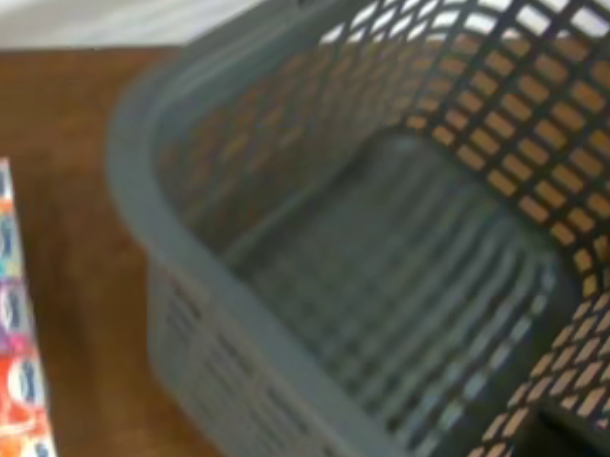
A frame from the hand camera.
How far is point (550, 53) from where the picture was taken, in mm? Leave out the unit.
571
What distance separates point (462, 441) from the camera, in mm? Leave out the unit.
549
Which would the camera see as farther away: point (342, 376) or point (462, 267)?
point (462, 267)
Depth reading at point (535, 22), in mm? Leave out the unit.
590
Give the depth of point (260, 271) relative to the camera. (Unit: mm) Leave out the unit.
566
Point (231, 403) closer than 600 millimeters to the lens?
yes
